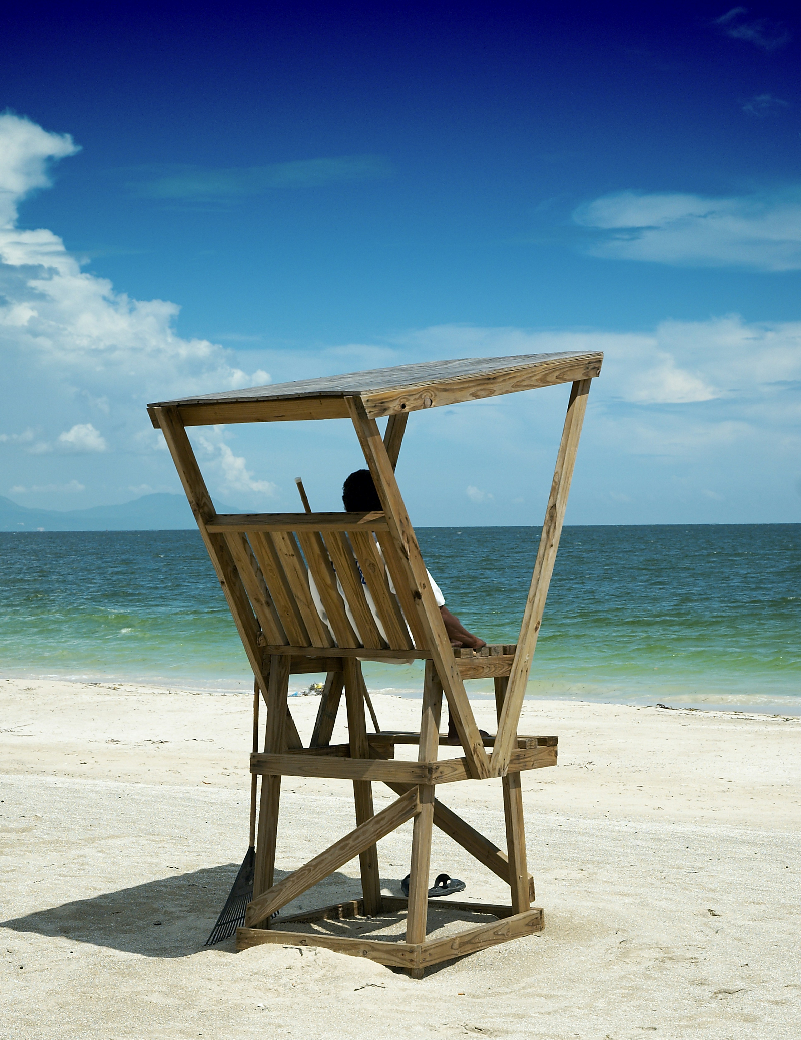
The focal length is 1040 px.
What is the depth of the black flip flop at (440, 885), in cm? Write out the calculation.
Endpoints: (400, 886), (465, 885)
Actual size: about 34.9 cm
Size in pixels = sqrt((465 - 400)^2 + (886 - 885)^2) = 65 px
Distance = focal length * actual size / size in pixels = 1040 * 34.9 / 65 = 558.4 cm
